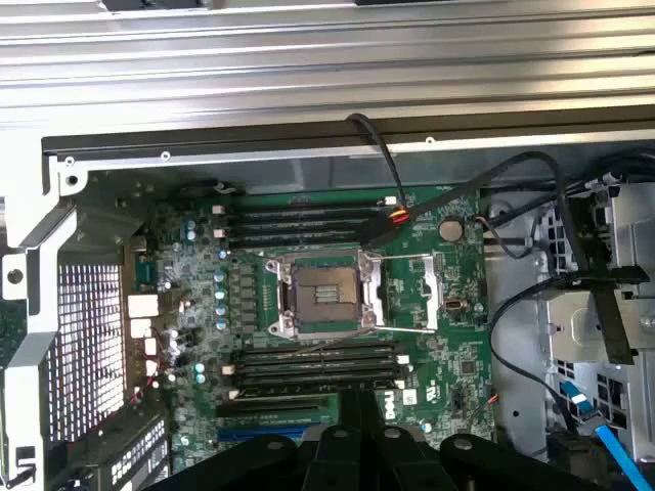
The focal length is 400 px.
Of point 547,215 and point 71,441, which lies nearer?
point 71,441

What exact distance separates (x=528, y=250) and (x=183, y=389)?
334mm

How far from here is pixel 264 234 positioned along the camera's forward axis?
0.354 metres

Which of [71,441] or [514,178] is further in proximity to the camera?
[514,178]

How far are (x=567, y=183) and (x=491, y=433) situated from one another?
0.225m

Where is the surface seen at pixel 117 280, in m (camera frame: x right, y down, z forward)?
(-0.164, 0.024, 0.314)

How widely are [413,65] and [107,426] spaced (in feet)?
1.308

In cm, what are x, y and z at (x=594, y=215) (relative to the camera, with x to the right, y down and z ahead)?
(20.1, -2.6, 29.9)

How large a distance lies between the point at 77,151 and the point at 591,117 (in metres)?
0.268

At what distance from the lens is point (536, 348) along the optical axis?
0.365 meters

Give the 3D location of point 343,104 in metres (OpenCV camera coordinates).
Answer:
(0.016, -0.137, 0.379)

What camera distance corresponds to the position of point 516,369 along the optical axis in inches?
13.98

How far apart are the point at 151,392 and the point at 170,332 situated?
0.169 feet

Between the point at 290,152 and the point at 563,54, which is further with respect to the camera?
the point at 563,54

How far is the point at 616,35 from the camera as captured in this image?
0.383m

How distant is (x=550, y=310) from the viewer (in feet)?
0.895

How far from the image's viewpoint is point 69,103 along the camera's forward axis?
0.380 m

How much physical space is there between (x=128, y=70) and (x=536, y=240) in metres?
0.417

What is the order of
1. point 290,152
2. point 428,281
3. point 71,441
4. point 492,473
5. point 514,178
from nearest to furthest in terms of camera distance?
point 492,473 < point 290,152 < point 71,441 < point 428,281 < point 514,178

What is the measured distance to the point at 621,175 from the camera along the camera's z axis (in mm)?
288

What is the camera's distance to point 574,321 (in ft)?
0.894

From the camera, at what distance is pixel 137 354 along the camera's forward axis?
1.099ft

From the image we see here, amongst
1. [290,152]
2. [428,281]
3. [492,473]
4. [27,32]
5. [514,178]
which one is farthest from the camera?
[27,32]
